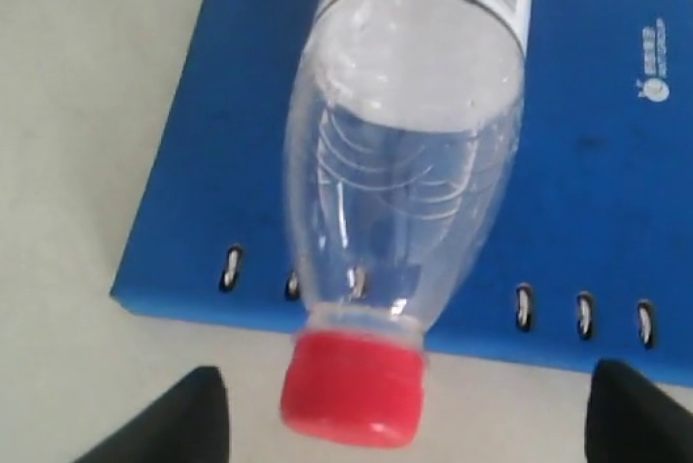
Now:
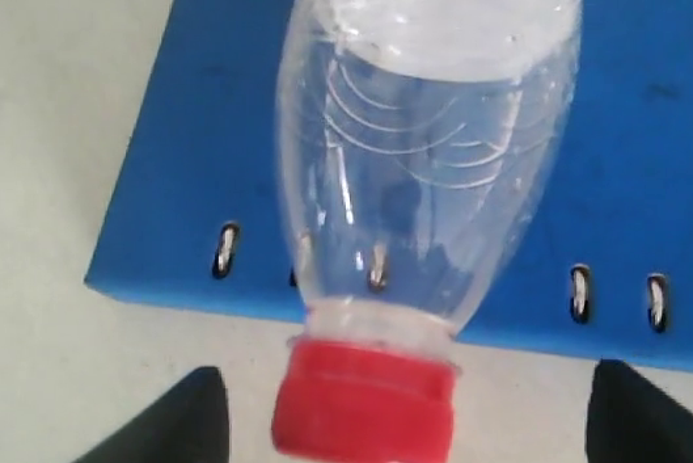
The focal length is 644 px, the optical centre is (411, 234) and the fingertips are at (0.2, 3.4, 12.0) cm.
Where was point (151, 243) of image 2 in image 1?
[168, 262]
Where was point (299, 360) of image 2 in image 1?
[303, 347]
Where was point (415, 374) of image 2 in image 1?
[394, 359]
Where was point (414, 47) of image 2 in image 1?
[392, 104]
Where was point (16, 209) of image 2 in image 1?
[43, 234]
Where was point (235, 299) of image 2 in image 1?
[238, 311]
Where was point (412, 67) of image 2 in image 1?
[390, 119]
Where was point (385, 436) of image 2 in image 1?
[371, 406]
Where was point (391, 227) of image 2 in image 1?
[375, 250]
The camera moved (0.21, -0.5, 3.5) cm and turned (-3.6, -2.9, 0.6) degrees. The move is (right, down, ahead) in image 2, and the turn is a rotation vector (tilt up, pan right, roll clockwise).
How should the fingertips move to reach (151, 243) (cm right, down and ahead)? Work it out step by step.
In image 1: (168, 262)
Lens distortion: small
Corrected for the turn = (168, 262) rotated by (3.6, 2.9, -0.6) degrees = (205, 224)
Shift in x = 205 - 151 = 54 px
Pixels from centre = 205 - 411 = -206 px
Depth = (focal length · move right - pixels from centre · move ahead) / shift = (644 · 0.21 - (-206) · 3.5) / 54 = (135.24 - (-721)) / 54 = 856.24 / 54 = 15.9 cm
Right of the camera = (x - centre x) · depth / focal length = (151 - 411) · 15.9 / 644 = -6.4 cm
Down from the camera = (y - centre y) · depth / focal length = (243 - 234) · 15.9 / 644 = 0.2 cm
From the fingertips = (right, down, depth) - fingertips = (-6.4, 0.2, 15.9) - (0.2, 3.4, 12.0) = (-6.6, -3.2, 3.9) cm
If I closed now, would that point be between the fingertips? no
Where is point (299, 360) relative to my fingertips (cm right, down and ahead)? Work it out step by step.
In image 1: (303, 347)
Lens distortion: small
Corrected for the turn = (303, 347) rotated by (3.6, 2.9, -0.6) degrees = (338, 306)
Shift in y = 306 - 360 = -54 px
Pixels from centre = 306 - 234 = 72 px
Depth = (focal length · move down - pixels from centre · move ahead) / shift = (644 · (-0.5) - 72 · 3.5) / (-54) = (-322 - 252) / (-54) = -574 / (-54) = 10.6 cm
Right of the camera = (x - centre x) · depth / focal length = (299 - 411) · 10.6 / 644 = -1.8 cm
Down from the camera = (y - centre y) · depth / focal length = (360 - 234) · 10.6 / 644 = 2.1 cm
From the fingertips = (right, down, depth) - fingertips = (-1.8, 2.1, 10.6) - (0.2, 3.4, 12.0) = (-2.0, -1.3, -1.4) cm
If I closed now, would that point be between the fingertips? maybe
